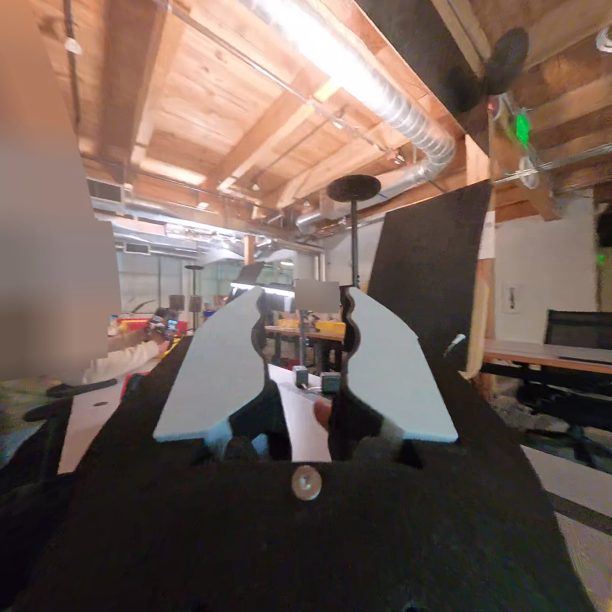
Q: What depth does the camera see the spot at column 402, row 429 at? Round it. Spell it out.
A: six centimetres
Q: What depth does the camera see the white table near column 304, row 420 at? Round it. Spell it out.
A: sixty-five centimetres
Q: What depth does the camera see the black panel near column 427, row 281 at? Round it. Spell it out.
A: sixty-two centimetres
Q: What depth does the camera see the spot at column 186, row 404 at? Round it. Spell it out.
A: seven centimetres
